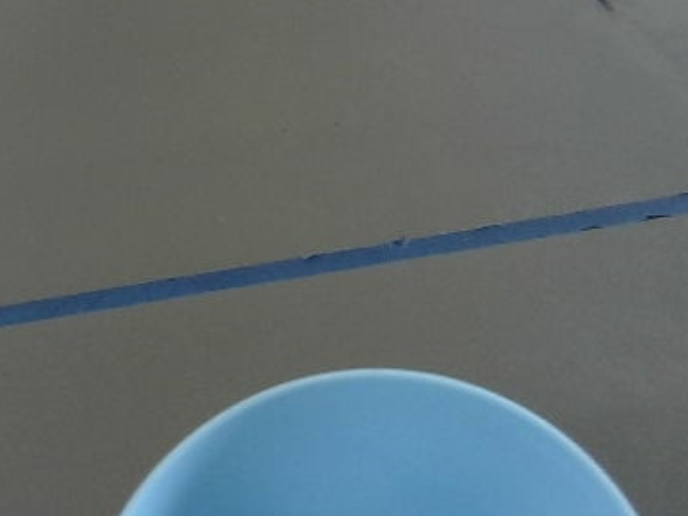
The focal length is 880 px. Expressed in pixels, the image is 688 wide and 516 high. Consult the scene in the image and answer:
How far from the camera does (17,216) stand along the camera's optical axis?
0.33 m

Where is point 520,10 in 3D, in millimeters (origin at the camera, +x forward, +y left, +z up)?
(426, -86, 121)

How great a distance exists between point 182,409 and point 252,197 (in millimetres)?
98

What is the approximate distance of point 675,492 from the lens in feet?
0.74

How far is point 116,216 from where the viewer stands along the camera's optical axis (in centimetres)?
32.3

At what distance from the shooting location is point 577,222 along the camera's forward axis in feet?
1.00

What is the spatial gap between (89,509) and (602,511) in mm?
146

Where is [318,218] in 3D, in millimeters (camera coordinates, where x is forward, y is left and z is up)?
(315, 9, 14)

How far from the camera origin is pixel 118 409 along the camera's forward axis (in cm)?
25.5

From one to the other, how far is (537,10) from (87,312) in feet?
0.87

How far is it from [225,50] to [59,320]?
17.8cm

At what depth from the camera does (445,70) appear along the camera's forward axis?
38.7 centimetres

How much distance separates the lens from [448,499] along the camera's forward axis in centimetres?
15.4

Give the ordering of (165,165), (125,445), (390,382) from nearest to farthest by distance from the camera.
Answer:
(390,382) < (125,445) < (165,165)

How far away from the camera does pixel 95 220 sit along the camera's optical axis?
1.054ft

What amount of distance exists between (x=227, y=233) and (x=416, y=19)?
173 mm

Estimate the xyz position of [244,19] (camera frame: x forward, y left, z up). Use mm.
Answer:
(434, 49, 118)

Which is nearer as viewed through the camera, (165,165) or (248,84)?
(165,165)

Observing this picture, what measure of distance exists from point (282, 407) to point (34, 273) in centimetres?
18.4

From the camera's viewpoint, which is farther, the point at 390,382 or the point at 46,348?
the point at 46,348

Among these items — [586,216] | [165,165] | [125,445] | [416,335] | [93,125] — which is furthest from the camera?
[93,125]

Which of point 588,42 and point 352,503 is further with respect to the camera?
point 588,42

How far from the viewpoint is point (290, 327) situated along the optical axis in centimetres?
27.5
